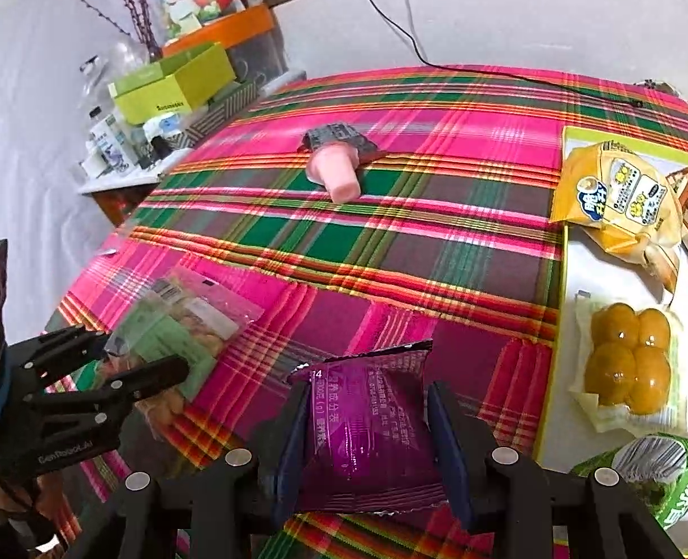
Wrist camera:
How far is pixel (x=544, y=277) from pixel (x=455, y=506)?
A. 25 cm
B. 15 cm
B
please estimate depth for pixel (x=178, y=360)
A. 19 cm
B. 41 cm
A
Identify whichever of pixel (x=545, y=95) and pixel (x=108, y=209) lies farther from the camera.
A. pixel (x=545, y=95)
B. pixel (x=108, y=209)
B
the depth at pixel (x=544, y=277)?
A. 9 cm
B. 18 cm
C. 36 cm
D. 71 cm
B
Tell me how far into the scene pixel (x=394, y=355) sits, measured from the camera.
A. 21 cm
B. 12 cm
B
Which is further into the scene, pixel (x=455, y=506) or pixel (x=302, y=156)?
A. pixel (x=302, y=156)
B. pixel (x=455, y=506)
A
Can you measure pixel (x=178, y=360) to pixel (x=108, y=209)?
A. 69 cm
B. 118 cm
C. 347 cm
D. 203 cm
B
